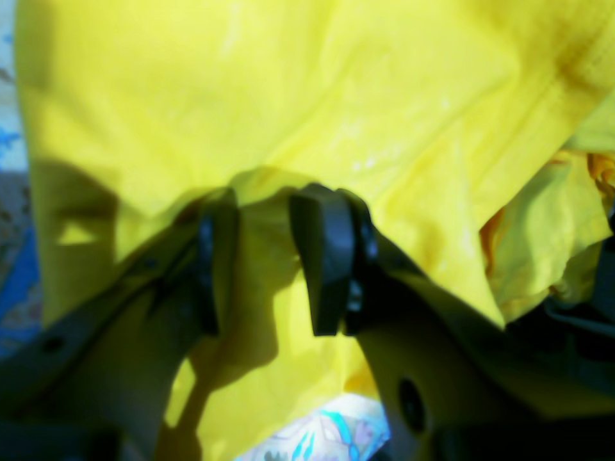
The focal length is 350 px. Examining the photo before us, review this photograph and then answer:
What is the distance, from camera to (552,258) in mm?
236

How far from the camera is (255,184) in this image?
114 millimetres

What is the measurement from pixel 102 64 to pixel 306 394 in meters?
0.132

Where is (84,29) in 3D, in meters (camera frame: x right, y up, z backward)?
(-0.056, 0.051, -0.084)

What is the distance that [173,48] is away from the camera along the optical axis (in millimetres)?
96

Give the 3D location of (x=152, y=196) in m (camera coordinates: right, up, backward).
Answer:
(-0.044, 0.009, -0.095)

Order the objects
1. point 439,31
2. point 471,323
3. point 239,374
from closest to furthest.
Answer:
point 471,323 → point 239,374 → point 439,31

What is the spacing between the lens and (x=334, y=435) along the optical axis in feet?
0.542

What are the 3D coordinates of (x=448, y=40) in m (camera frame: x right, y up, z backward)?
(0.059, 0.081, -0.152)

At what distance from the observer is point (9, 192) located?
0.082 meters

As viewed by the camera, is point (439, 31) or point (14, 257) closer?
point (14, 257)

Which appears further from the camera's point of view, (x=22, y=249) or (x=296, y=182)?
(x=296, y=182)

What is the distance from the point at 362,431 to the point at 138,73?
182 millimetres

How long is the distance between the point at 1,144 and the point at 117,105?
29mm

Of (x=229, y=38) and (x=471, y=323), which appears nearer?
(x=471, y=323)

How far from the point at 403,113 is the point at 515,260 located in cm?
13.5

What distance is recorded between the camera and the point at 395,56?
14.1 centimetres

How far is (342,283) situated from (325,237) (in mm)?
13

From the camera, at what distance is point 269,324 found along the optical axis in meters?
0.123

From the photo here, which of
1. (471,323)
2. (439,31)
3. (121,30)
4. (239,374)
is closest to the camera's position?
(471,323)

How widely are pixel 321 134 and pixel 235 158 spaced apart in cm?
3.4

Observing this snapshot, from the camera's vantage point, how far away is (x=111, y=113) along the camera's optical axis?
87 millimetres

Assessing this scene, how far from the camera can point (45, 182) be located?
0.279 ft
